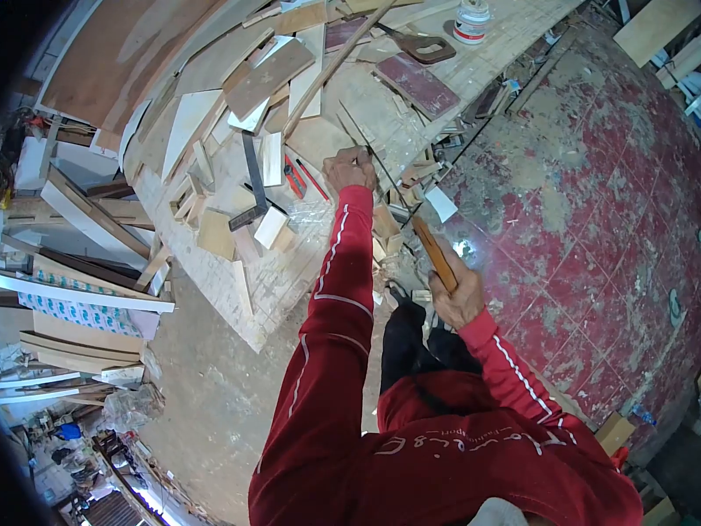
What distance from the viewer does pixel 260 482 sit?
160mm

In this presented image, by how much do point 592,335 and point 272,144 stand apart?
161.2cm

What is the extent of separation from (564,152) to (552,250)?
0.52 meters

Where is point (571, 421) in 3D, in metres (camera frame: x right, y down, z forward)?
(0.313, 0.234, 0.241)

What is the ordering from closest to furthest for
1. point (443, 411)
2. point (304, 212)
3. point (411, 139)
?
1. point (443, 411)
2. point (411, 139)
3. point (304, 212)

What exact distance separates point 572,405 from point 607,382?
26.3 cm

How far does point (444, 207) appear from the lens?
1087 mm

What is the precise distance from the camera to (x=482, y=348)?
33.2 cm

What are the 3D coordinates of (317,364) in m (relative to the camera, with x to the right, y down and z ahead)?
(-0.038, 0.109, 0.278)

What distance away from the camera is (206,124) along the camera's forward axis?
61.0cm

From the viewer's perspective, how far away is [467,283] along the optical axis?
33.8 cm

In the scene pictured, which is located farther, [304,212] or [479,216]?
[479,216]

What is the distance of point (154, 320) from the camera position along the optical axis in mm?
1754

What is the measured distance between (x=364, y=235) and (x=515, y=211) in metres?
0.92

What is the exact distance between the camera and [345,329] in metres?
0.32

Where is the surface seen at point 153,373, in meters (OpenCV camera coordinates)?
(-1.855, 0.963, 1.837)

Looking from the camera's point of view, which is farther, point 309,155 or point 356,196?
point 309,155

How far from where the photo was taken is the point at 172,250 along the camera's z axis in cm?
72.1

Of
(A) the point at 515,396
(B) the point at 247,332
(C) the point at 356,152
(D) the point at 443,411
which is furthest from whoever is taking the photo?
(B) the point at 247,332

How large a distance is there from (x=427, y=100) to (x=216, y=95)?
552 millimetres

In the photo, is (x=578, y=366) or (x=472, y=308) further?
(x=578, y=366)

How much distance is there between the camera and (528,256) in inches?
39.54

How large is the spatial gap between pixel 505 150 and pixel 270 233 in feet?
3.51
